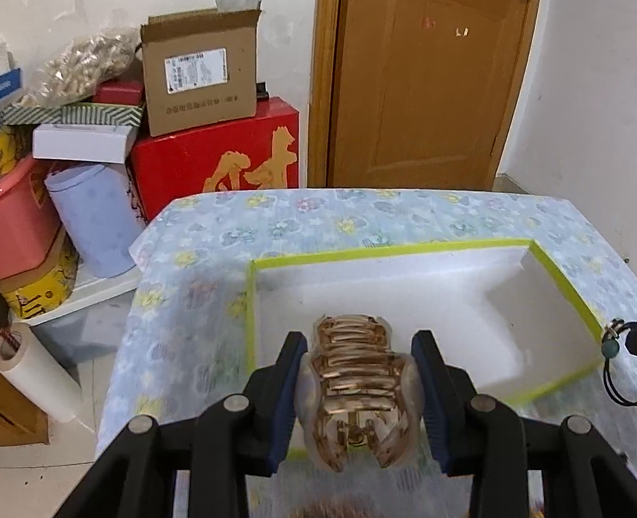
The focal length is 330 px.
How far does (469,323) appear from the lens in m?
0.251

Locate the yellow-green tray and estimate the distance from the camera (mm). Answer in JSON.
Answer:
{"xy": [390, 252], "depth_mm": 273}

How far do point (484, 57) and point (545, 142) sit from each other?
0.482 m

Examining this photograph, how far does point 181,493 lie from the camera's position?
15.1cm

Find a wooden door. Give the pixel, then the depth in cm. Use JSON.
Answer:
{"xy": [433, 46], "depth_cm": 83.1}

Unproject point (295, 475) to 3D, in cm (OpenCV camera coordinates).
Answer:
(-1.8, 12.9, 16.7)

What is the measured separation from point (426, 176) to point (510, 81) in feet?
1.825

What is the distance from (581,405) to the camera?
0.183 metres

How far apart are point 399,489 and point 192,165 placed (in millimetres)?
705

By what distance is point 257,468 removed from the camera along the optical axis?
0.212 ft

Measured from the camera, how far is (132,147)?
1.937ft

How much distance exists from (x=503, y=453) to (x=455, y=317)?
0.716 ft

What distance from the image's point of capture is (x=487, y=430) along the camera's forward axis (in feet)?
0.197

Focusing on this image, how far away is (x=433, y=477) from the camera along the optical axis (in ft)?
0.532

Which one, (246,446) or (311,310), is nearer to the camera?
(246,446)

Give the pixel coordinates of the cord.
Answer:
[610,348]

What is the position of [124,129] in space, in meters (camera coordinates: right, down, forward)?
(-0.371, -0.236, 0.510)

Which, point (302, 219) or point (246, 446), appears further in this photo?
point (302, 219)

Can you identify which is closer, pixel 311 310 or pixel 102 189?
pixel 311 310

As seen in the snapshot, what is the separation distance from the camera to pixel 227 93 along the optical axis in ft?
2.054
